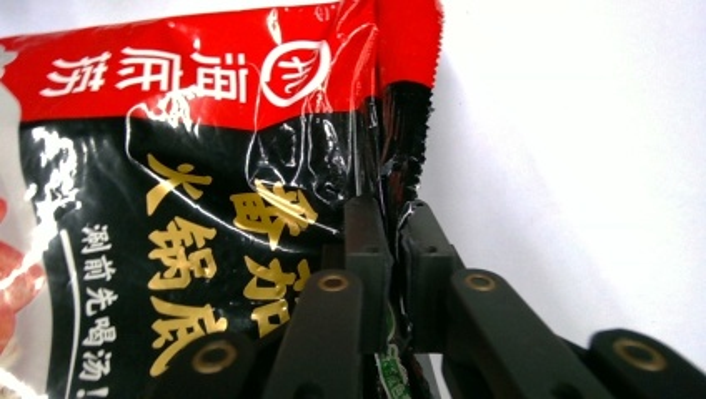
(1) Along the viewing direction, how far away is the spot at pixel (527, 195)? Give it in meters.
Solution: 0.142
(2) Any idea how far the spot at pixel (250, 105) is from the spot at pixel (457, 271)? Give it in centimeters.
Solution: 6.8
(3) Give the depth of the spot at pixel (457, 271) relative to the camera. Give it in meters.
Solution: 0.074
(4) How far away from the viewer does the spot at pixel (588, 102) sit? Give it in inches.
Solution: 6.2
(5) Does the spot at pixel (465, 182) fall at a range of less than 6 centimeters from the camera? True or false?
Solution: False.
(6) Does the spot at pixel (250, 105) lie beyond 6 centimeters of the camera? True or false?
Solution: True.
